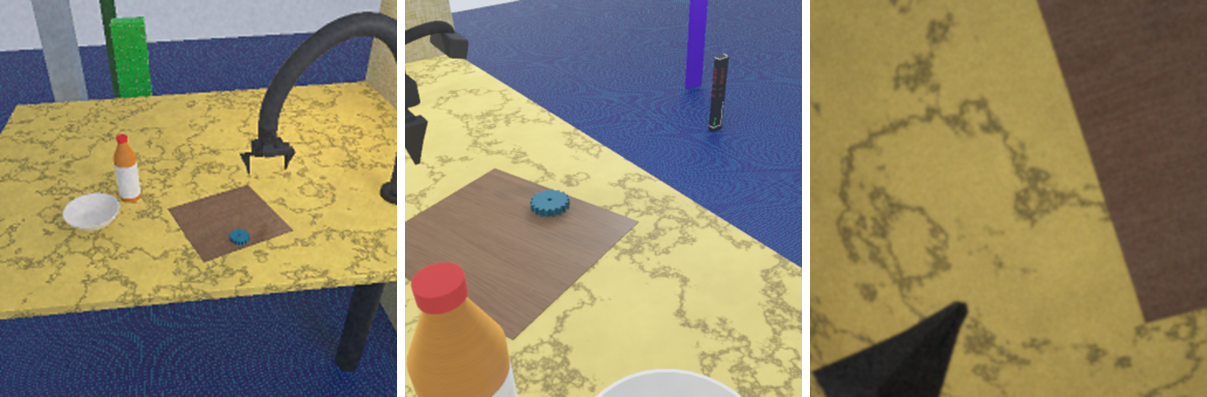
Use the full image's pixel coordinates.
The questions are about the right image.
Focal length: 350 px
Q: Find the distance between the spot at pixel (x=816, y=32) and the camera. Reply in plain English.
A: The camera is separated from the spot at pixel (x=816, y=32) by 23.0 centimeters.
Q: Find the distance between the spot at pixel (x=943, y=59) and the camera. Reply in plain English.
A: The camera is separated from the spot at pixel (x=943, y=59) by 20.8 centimeters.
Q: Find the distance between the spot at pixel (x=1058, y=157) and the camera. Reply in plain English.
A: The camera is separated from the spot at pixel (x=1058, y=157) by 20.7 centimeters.
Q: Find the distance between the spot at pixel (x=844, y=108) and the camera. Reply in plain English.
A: The camera is separated from the spot at pixel (x=844, y=108) by 24.1 centimeters.
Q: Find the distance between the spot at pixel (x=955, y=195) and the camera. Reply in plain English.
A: The camera is separated from the spot at pixel (x=955, y=195) by 23.7 centimeters.
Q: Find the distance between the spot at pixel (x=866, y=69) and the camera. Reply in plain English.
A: The camera is separated from the spot at pixel (x=866, y=69) by 22.6 centimeters.
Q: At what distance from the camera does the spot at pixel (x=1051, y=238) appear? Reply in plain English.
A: The estimated depth of the spot at pixel (x=1051, y=238) from the camera is 22.7 centimeters.
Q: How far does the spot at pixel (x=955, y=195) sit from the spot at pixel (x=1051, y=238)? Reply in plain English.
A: From the spot at pixel (x=1051, y=238) to the spot at pixel (x=955, y=195) it is 6.9 centimeters.
